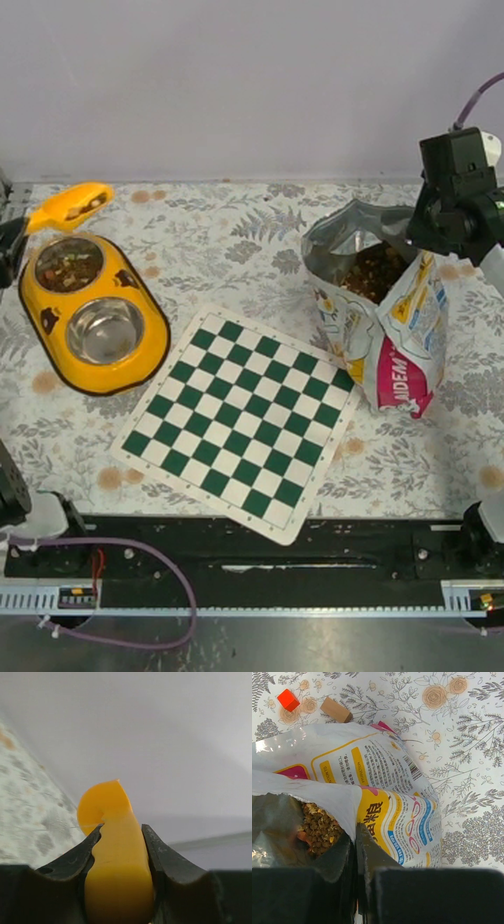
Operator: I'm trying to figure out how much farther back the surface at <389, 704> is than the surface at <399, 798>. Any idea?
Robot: ~20.6 centimetres.
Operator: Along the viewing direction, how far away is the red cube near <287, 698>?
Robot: ~38.8 centimetres.
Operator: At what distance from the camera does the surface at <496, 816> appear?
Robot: ~40.4 centimetres.
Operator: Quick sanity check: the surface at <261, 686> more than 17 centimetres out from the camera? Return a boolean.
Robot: True
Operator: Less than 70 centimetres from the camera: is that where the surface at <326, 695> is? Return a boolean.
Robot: True
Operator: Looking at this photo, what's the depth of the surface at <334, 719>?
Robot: ~41.0 centimetres.
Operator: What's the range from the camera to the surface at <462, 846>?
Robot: ~41.2 centimetres.
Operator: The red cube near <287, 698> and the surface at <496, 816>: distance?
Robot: ~41.5 centimetres.
